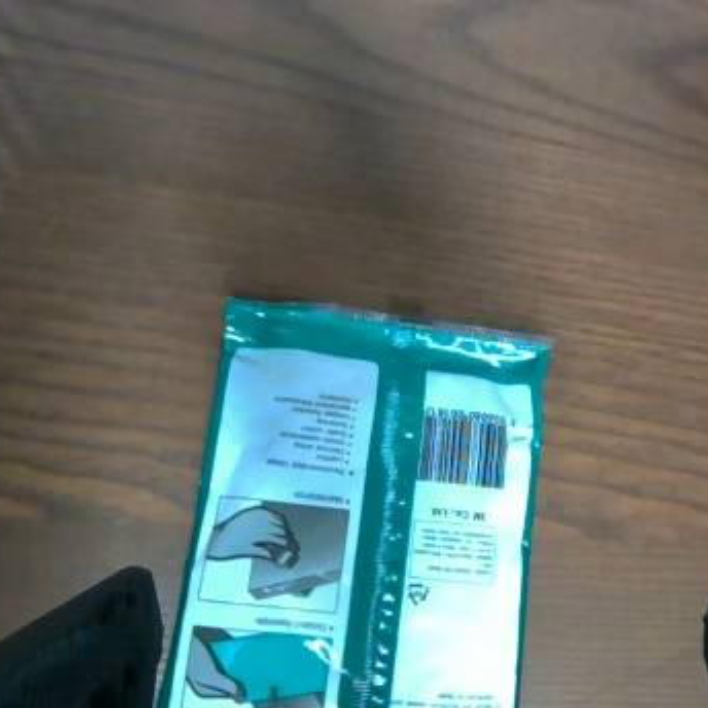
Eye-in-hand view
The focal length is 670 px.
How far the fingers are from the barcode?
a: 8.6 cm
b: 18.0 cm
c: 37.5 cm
b
